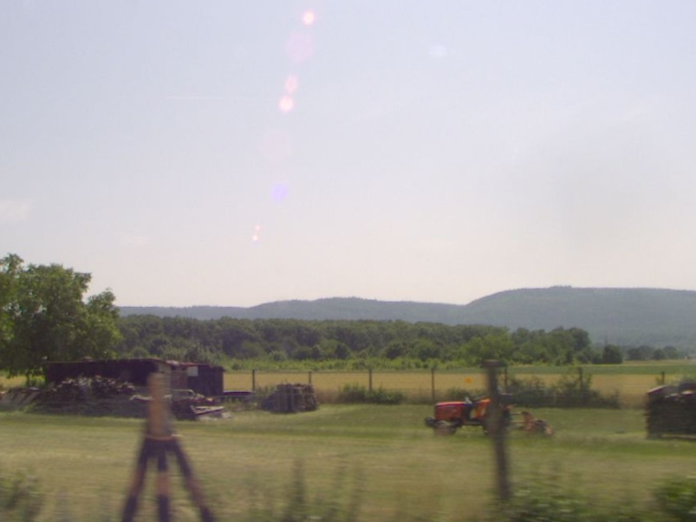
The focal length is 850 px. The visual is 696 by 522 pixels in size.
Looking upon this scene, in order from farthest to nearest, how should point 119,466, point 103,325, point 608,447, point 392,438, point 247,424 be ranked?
point 103,325 > point 247,424 > point 392,438 > point 608,447 > point 119,466

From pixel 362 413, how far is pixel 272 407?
14.9 feet

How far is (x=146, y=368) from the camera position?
123 ft

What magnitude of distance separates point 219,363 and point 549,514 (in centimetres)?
3561

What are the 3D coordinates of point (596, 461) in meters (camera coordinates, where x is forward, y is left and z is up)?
(20.80, -5.77, -4.59)

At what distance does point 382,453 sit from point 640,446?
22.6 ft

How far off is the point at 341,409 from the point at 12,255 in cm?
1721

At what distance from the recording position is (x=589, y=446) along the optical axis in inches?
913

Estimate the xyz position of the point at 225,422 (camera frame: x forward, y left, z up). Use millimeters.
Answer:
(33450, 4904, -6189)

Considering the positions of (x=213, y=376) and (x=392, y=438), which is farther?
(x=213, y=376)

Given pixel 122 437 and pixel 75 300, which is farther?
pixel 75 300

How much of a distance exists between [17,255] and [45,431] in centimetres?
698

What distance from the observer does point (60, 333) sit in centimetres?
4546

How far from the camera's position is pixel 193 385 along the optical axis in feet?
131

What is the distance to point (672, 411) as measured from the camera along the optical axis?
2612 cm

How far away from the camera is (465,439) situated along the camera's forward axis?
981 inches

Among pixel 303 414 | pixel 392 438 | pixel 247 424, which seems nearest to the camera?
pixel 392 438

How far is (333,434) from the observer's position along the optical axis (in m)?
26.6

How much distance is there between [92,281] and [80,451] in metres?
29.1

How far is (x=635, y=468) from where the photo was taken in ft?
64.0

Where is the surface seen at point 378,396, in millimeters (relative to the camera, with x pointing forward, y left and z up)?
(45180, -1500, -6893)

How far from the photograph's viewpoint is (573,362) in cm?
4167

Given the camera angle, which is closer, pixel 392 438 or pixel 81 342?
pixel 392 438
